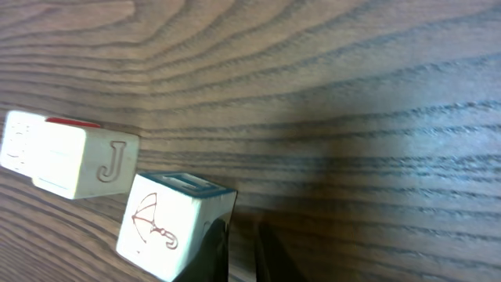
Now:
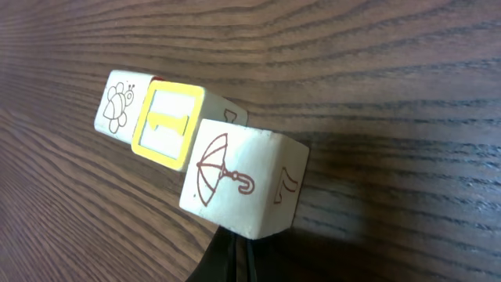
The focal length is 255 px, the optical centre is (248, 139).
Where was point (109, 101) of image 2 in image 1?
[10, 140]
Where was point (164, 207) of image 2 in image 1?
[82, 222]
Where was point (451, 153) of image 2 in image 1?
[270, 163]
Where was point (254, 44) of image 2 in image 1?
[140, 76]
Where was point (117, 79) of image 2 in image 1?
[16, 119]
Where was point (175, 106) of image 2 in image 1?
[64, 145]
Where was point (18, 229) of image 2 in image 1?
out of view
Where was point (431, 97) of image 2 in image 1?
[258, 122]
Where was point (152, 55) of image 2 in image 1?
[58, 84]
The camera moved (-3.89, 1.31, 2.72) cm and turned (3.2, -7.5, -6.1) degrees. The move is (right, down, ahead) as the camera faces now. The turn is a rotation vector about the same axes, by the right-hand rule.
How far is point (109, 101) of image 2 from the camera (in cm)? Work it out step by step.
Match in image 1: (10, 140)
Lens distortion: small
Without the rotation = (10, 140) rotated by (-3.2, 7.5, 6.1) degrees = (66, 132)
Shift in x = 66 - 109 = -43 px
Pixels from centre = 66 - 248 = -182 px
Depth = (focal length * move right - pixels from centre * move ahead) / shift = (255 * (-3.89) - (-182) * 2.72) / (-43) = (-991.95 - (-495.04)) / (-43) = -496.91 / (-43) = 11.6 cm
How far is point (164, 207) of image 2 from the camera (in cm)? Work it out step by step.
Match in image 1: (82, 222)
Lens distortion: small
Without the rotation = (82, 222) rotated by (-3.2, 7.5, 6.1) degrees = (116, 216)
Shift in x = 116 - 164 = -48 px
Pixels from centre = 116 - 248 = -132 px
Depth = (focal length * move right - pixels from centre * move ahead) / shift = (255 * (-3.89) - (-132) * 2.72) / (-48) = (-991.95 - (-359.04)) / (-48) = -632.91 / (-48) = 13.2 cm
